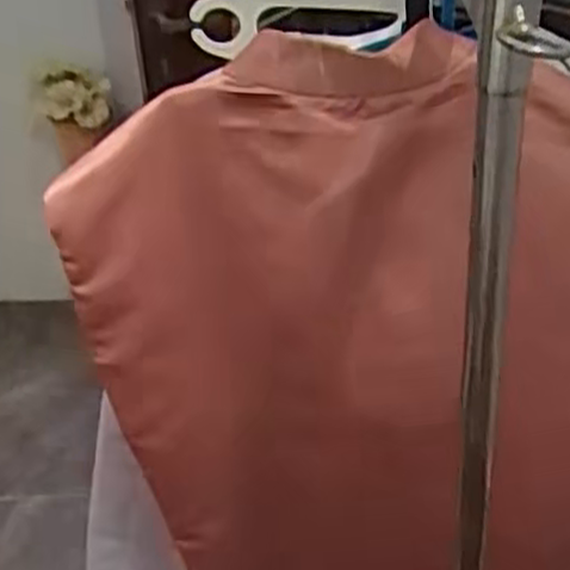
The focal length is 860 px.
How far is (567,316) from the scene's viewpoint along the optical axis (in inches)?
23.21

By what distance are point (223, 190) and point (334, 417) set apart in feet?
0.69

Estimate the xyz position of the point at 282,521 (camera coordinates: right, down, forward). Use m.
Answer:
(-0.003, 0.211, 0.764)

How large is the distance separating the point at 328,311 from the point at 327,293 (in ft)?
0.05

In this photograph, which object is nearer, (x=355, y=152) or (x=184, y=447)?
(x=355, y=152)

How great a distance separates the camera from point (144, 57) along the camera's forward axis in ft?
7.97

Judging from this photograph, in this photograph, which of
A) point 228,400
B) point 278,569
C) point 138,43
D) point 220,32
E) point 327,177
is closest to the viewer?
point 327,177

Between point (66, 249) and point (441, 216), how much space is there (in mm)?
272

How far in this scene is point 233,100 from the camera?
0.59 m

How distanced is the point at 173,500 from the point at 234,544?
76mm

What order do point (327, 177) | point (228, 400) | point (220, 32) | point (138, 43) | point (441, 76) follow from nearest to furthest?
1. point (441, 76)
2. point (327, 177)
3. point (228, 400)
4. point (220, 32)
5. point (138, 43)

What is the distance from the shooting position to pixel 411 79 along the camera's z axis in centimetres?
53.5

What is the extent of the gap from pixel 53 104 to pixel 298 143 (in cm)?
219.4

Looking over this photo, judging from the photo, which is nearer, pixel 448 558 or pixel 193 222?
pixel 193 222

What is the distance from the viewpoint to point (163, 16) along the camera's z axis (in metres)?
2.16

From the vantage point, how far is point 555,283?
583 millimetres

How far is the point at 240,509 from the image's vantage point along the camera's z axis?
766 mm

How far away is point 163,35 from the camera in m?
2.22

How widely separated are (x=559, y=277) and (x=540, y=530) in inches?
9.03

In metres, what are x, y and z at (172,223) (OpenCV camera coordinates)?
(-0.075, -0.041, 0.608)

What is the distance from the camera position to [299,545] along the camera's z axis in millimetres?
783

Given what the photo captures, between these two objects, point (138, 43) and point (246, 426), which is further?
point (138, 43)

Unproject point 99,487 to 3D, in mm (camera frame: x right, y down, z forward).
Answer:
(-179, 198, 866)
